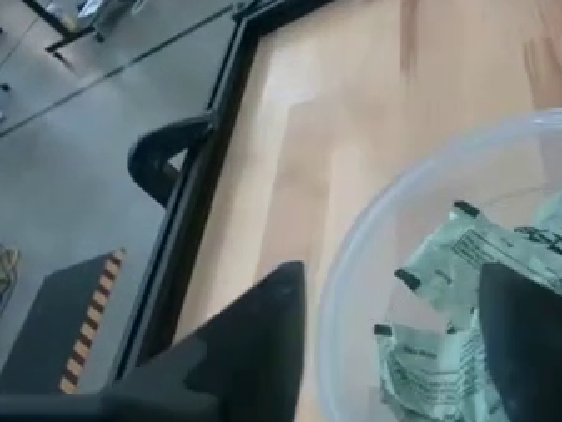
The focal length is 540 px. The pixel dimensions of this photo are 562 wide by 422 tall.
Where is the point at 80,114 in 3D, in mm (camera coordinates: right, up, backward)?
(-1189, 584, -3375)

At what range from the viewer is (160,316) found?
0.32 meters

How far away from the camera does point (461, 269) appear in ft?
0.44

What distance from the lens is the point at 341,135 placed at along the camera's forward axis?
333mm

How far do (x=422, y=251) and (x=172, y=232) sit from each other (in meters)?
0.24

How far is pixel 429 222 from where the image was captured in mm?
155

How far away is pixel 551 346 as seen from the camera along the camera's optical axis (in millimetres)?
73

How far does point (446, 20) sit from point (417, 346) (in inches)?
10.42

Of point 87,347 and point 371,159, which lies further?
point 87,347

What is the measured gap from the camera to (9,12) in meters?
4.33

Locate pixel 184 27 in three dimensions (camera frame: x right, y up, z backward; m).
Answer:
(-0.561, 1.079, -3.217)

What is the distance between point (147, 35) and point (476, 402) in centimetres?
368.4

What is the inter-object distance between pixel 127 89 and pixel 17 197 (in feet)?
2.81

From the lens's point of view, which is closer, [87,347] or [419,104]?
[419,104]

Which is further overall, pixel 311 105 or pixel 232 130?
pixel 232 130

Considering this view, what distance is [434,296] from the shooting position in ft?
0.43

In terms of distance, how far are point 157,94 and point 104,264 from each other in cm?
109.1

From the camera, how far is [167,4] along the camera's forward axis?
3.61 m

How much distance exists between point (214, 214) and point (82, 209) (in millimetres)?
2408

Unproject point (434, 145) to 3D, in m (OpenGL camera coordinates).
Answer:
(0.081, 0.034, -0.277)

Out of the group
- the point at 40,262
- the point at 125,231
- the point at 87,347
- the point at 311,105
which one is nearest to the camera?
the point at 311,105

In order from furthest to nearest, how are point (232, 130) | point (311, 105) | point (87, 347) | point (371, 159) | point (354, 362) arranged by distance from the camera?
1. point (87, 347)
2. point (232, 130)
3. point (311, 105)
4. point (371, 159)
5. point (354, 362)

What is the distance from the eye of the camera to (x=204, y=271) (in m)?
0.34
